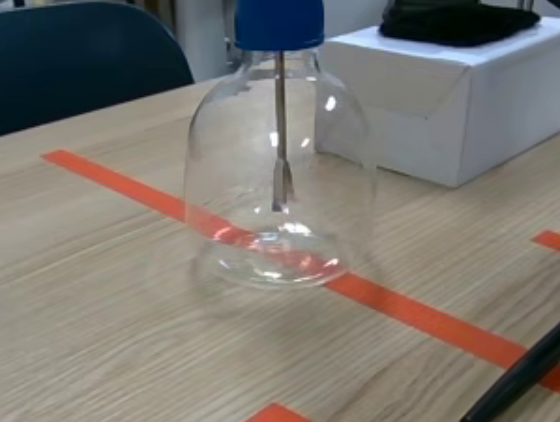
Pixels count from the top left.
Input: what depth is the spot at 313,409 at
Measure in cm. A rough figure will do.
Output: Depth: 27 cm.
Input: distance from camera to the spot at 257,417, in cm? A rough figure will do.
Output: Roughly 27 cm from the viewpoint.
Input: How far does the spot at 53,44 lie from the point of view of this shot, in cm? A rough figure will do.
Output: Looks like 64 cm.
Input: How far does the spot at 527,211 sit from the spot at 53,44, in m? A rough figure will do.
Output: It's about 0.42 m.
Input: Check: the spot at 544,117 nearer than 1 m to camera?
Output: Yes
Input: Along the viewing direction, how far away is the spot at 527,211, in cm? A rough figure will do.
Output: Somewhere near 44 cm.
